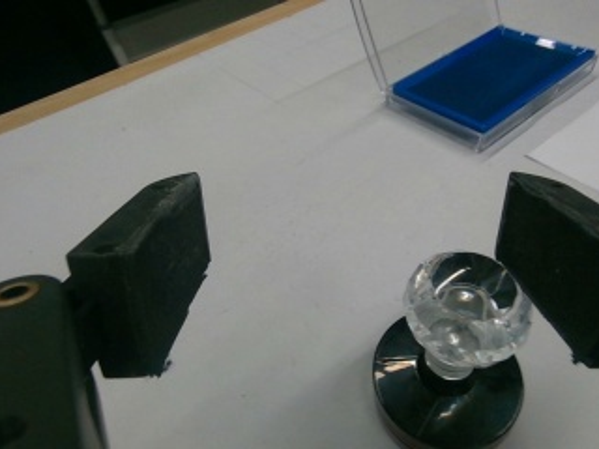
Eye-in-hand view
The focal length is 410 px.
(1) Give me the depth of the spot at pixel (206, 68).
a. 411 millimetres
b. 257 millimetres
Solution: a. 411 millimetres
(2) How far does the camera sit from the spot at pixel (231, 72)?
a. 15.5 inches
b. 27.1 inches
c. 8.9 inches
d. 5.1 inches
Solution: a. 15.5 inches
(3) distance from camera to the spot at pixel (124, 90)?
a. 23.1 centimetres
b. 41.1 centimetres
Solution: b. 41.1 centimetres
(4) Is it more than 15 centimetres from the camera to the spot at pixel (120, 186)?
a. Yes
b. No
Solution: a. Yes
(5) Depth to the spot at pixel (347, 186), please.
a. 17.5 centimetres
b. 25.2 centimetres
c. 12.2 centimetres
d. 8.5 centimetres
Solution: b. 25.2 centimetres
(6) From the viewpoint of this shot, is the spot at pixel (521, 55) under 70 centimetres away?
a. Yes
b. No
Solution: a. Yes
